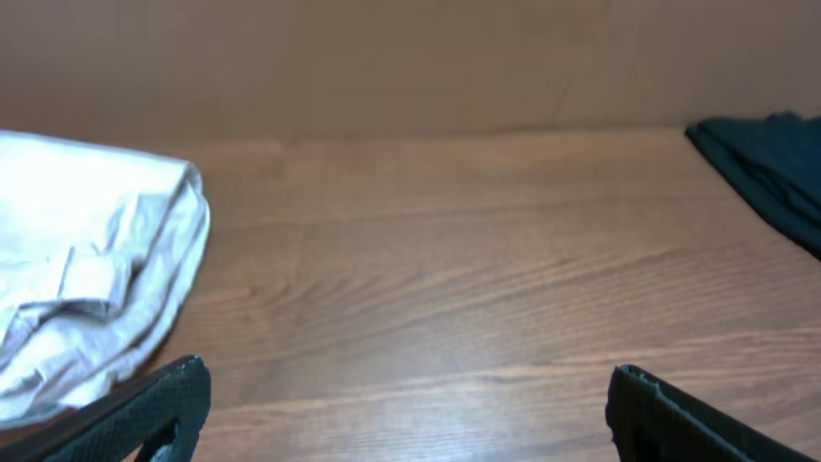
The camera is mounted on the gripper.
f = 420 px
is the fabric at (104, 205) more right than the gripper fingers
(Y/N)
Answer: N
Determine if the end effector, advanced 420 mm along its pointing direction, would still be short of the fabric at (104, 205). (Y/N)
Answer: N
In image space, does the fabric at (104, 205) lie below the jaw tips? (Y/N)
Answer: N
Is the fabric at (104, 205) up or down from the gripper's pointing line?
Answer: down
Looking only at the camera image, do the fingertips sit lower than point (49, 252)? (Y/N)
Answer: Y
